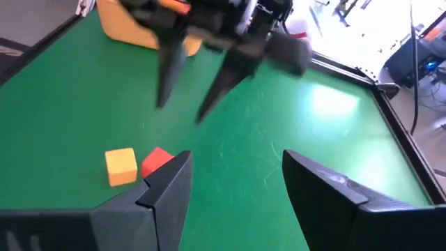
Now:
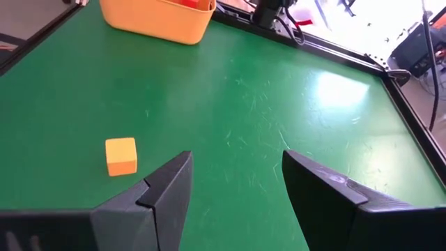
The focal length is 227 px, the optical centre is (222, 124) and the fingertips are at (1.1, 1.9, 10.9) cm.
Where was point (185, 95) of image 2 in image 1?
[180, 107]
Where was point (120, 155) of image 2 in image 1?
[119, 166]
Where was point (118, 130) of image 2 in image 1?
[116, 142]
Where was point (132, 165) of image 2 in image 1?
[132, 174]
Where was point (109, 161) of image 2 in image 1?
[110, 171]
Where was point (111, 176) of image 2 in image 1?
[111, 186]
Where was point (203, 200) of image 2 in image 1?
[196, 209]
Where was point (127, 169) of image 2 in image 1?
[128, 178]
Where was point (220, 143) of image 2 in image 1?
[213, 155]
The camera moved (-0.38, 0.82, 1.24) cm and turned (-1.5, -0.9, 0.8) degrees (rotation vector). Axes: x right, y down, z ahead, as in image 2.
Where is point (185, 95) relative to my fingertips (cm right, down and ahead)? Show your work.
Match in image 1: (180, 107)
Lens distortion: small
With the camera's turn undone = (180, 107) rotated by (1.5, 0.9, -0.8) degrees = (183, 102)
Parallax in y = 102 − 95 = 7 px, too small to triangulate
Estimated depth ≈ 35.7 cm
Right of the camera = (x − centre x) × depth ÷ focal length = (185 − 222) × 35.7 ÷ 227 = -5.8 cm
Down from the camera = (y − centre y) × depth ÷ focal length = (95 − 124) × 35.7 ÷ 227 = -4.6 cm
From the fingertips = (right, down, depth) − fingertips = (-5.8, -4.6, 35.7) − (1.1, 1.9, 10.9) = (-6.9, -6.5, 24.8) cm
Would closing now pinch that exact spot? no
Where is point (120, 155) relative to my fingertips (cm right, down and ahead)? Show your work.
Match in image 1: (119, 166)
Lens distortion: small
With the camera's turn undone = (119, 166) rotated by (1.5, 0.9, -0.8) degrees = (124, 161)
Parallax in y = 161 − 155 = 6 px, too small to triangulate
Estimated depth ≈ 23.4 cm
Right of the camera = (x − centre x) × depth ÷ focal length = (120 − 222) × 23.4 ÷ 227 = -10.5 cm
Down from the camera = (y − centre y) × depth ÷ focal length = (155 − 124) × 23.4 ÷ 227 = 3.2 cm
From the fingertips = (right, down, depth) − fingertips = (-10.5, 3.2, 23.4) − (1.1, 1.9, 10.9) = (-11.6, 1.3, 12.5) cm
Would closing now pinch that exact spot? no
